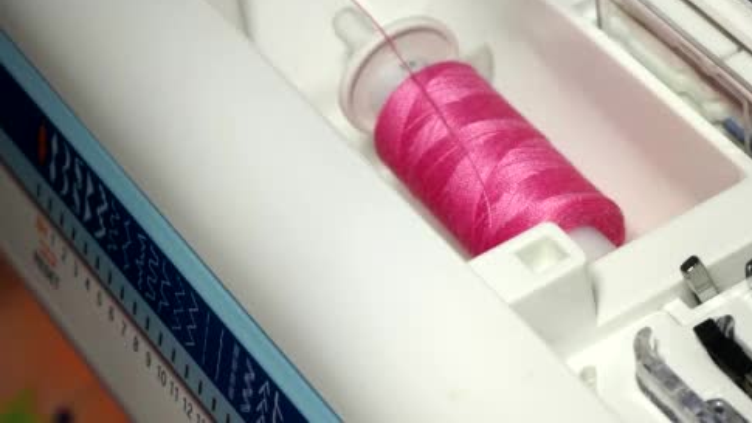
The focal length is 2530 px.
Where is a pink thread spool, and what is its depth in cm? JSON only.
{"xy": [461, 143], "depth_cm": 48.0}
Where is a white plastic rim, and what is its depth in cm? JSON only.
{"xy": [386, 62], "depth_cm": 50.0}
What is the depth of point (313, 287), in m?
0.416
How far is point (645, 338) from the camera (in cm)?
42.0
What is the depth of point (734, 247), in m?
0.434
